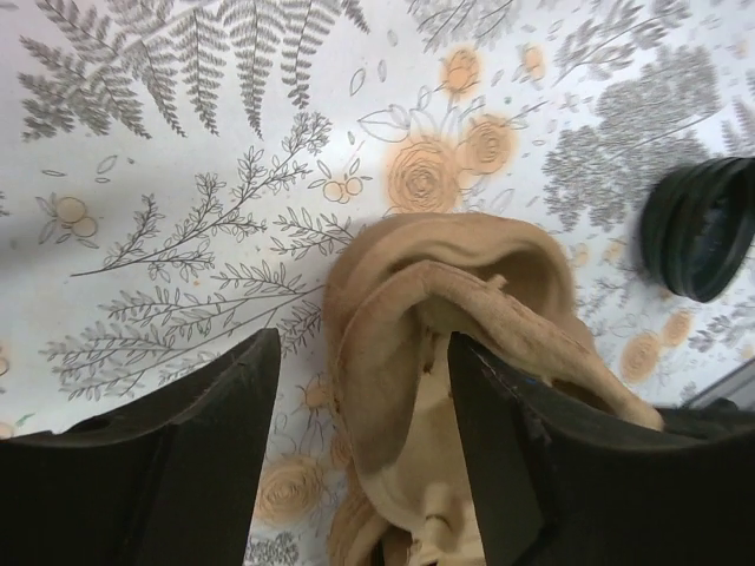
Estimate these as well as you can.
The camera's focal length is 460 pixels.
(1) Gripper aimed at the carrier at (472, 330), within 2 inches?
Solution: yep
